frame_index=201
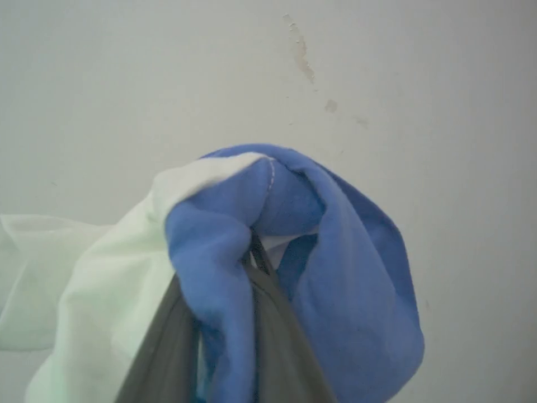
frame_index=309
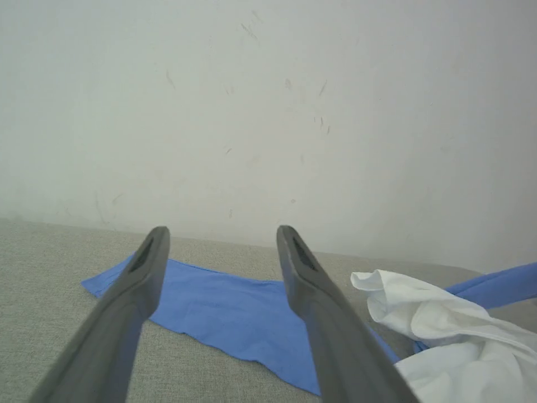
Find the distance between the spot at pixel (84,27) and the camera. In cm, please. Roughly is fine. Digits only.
39
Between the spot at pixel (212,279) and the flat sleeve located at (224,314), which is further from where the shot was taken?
spot at pixel (212,279)
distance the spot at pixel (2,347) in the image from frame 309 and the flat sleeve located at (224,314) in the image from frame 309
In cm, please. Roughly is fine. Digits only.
18
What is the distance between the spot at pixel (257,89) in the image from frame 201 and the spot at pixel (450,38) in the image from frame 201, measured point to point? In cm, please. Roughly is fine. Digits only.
29
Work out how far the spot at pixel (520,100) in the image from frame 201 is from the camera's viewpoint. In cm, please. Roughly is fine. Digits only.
44
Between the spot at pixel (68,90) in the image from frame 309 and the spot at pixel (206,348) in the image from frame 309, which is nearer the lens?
spot at pixel (206,348) in the image from frame 309
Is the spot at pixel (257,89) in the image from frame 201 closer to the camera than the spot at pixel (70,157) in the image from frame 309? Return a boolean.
true
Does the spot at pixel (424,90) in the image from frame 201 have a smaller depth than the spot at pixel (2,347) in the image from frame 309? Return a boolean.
false
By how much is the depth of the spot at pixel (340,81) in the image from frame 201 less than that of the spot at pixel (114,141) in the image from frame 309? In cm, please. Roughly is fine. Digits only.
8
